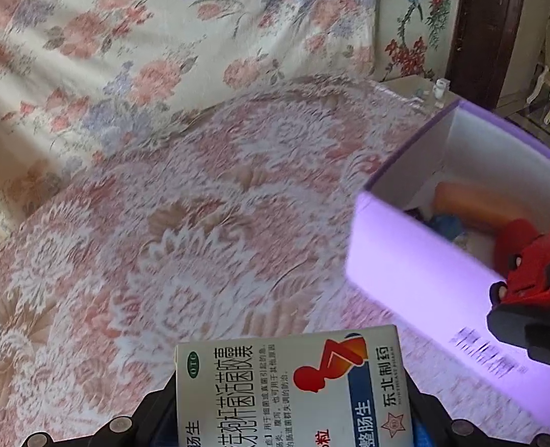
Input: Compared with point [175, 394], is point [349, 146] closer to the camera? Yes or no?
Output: No.
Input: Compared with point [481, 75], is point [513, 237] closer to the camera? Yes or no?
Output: Yes.
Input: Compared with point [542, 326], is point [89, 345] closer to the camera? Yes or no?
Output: No.
